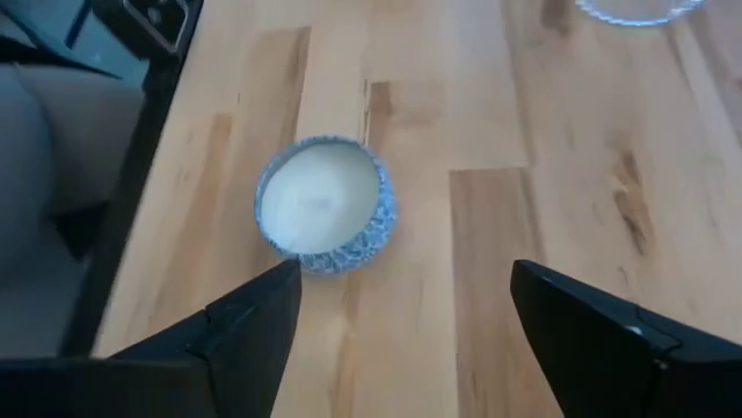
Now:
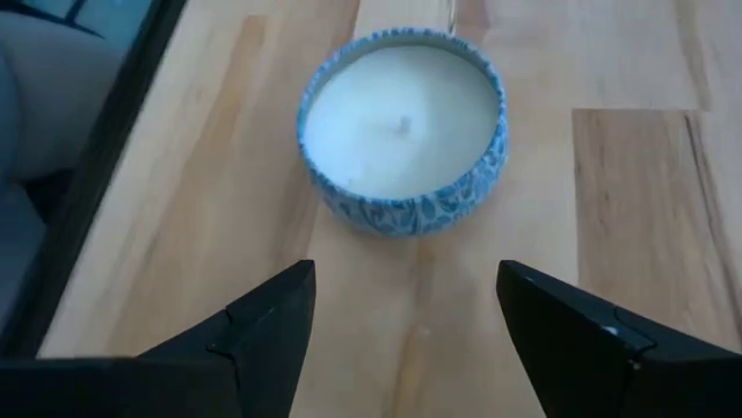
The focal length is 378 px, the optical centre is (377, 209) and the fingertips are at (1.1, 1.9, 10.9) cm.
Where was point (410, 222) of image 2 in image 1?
[331, 265]
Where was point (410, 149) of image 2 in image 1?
[329, 218]
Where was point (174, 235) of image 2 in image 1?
[176, 289]
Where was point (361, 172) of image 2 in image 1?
[299, 237]
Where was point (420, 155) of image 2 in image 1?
[335, 221]
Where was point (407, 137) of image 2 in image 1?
[327, 210]
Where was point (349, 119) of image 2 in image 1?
[290, 200]
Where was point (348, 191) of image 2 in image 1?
[289, 250]
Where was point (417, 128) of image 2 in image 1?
[333, 203]
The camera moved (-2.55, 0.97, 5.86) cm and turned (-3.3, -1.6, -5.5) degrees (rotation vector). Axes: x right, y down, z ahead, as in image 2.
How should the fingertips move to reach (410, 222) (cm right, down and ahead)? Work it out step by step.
Same point in image 1: (331, 265)
Lens distortion: small
With the camera's turn undone = (331, 265) rotated by (3.3, 1.6, 5.5) degrees = (338, 239)
Disparity in x = 338 - 410 = -72 px
Pixels from centre = 338 - 377 = -39 px
Depth = (focal length · move right - pixels from centre · move ahead) / disparity = (378 · (-2.55) - (-39) · 5.86) / (-72) = (-963.9 - (-228.54)) / (-72) = -735.36 / (-72) = 10.2 cm
Right of the camera = (x - centre x) · depth / focal length = (410 - 377) · 10.2 / 378 = 0.9 cm
Down from the camera = (y - centre y) · depth / focal length = (222 - 209) · 10.2 / 378 = 0.4 cm
Offset = (right, down, depth) - fingertips = (0.9, 0.4, 10.2) - (1.1, 1.9, 10.9) = (-0.2, -1.5, -0.7) cm
Would the fingertips close on that exact spot? maybe
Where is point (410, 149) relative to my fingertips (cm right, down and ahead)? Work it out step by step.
Same point in image 1: (329, 218)
Lens distortion: small
With the camera's turn undone = (329, 218) rotated by (3.3, 1.6, 5.5) degrees = (340, 192)
Disparity in x = 340 - 410 = -70 px
Pixels from centre = 340 - 377 = -37 px
Depth = (focal length · move right - pixels from centre · move ahead) / disparity = (378 · (-2.55) - (-37) · 5.86) / (-70) = (-963.9 - (-216.82)) / (-70) = -747.08 / (-70) = 10.7 cm
Right of the camera = (x - centre x) · depth / focal length = (410 - 377) · 10.7 / 378 = 0.9 cm
Down from the camera = (y - centre y) · depth / focal length = (149 - 209) · 10.7 / 378 = -1.7 cm
Offset = (right, down, depth) - fingertips = (0.9, -1.7, 10.7) - (1.1, 1.9, 10.9) = (-0.2, -3.6, -0.2) cm
Would the fingertips close on that exact spot? no
